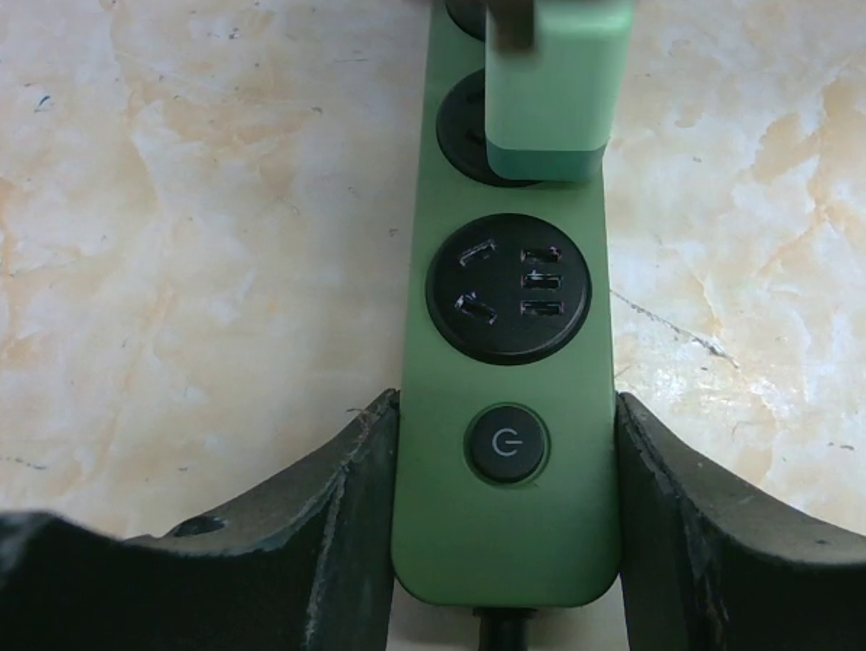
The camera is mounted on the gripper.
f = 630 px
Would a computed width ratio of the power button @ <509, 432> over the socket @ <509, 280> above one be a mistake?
yes

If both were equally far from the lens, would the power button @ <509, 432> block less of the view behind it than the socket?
yes

